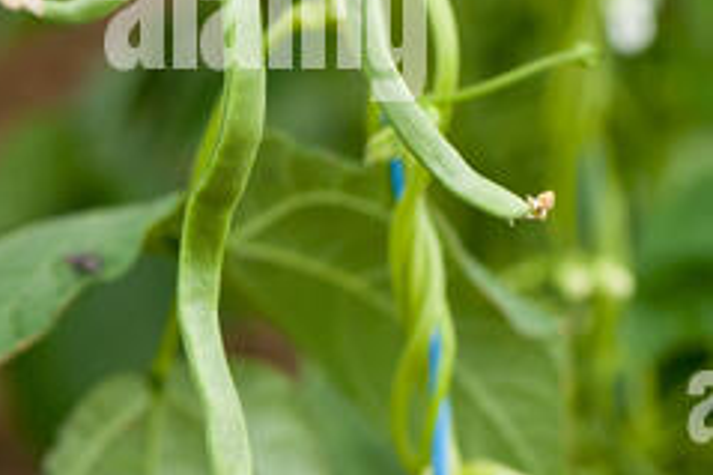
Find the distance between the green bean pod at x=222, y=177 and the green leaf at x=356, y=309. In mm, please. 148
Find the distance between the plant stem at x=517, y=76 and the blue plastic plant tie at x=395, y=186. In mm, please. 53
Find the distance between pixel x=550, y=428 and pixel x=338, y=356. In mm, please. 51
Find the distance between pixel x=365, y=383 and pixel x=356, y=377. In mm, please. 3
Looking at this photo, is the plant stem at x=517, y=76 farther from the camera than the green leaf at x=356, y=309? No
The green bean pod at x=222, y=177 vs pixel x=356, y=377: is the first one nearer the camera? Yes
